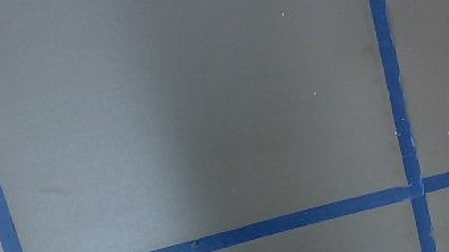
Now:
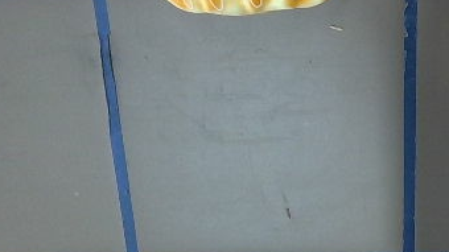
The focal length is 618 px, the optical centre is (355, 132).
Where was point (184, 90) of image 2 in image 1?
out of view
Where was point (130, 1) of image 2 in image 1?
out of view
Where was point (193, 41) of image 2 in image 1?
out of view
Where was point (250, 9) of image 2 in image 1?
out of view
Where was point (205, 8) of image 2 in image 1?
out of view
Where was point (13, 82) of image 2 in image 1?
out of view
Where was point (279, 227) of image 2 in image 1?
out of view
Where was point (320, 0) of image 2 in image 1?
out of view
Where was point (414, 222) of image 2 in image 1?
out of view
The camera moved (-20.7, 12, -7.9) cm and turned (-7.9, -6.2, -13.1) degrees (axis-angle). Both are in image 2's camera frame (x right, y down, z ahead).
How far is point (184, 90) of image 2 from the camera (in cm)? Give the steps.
Same point in image 1: out of view, so can't triangulate
Depth by eye ≈ 49.9 cm
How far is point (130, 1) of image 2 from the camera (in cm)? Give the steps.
Same point in image 1: out of view, so can't triangulate
Depth by eye ≈ 47.8 cm
